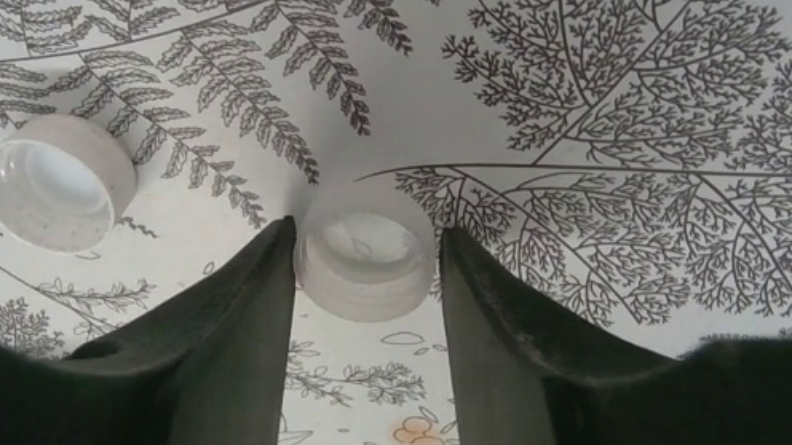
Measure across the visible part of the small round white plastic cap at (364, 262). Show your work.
Physical span ≈ 3.3 cm
Edges: (364, 185), (364, 321)
Apparent span = 321 - 185 = 136 px
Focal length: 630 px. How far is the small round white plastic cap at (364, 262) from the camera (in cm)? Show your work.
Depth = focal length × physical span / apparent span = 630 × 3.3 / 136 = 15.3 cm
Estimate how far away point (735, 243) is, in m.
0.142
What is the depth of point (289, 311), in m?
0.133
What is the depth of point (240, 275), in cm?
10.7
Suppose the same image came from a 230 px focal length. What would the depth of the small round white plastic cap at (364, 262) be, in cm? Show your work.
Depth = focal length × physical span / apparent span = 230 × 3.3 / 136 = 5.6 cm
